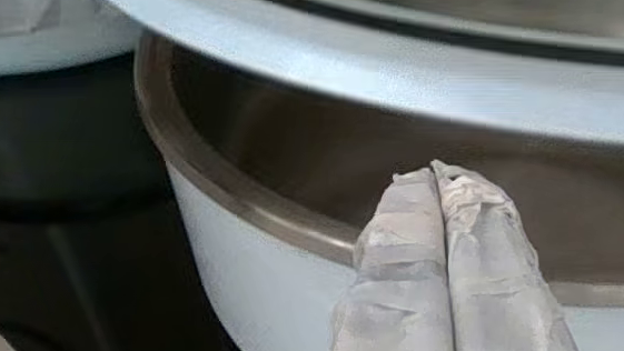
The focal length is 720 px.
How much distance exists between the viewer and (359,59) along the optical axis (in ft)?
0.527

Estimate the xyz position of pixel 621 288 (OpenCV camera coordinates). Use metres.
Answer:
(0.079, 0.029, 0.174)

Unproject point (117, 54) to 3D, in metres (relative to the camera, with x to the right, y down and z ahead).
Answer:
(-0.138, -0.086, 0.538)

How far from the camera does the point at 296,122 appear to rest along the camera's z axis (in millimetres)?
389

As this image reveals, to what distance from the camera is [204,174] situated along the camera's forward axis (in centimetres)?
22.7

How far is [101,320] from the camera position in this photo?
1.097 feet

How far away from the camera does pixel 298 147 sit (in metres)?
0.386

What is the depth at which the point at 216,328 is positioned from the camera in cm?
32.1

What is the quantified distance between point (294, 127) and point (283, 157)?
0.020 m

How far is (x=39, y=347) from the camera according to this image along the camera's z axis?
0.326 m

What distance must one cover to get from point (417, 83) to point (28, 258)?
11.15 inches

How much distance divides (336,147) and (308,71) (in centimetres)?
23.2

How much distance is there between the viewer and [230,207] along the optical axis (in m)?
0.218

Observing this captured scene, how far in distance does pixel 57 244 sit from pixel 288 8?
24.7 cm

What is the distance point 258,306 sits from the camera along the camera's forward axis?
0.802ft

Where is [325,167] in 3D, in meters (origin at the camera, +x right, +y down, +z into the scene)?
(0.008, -0.004, 0.388)
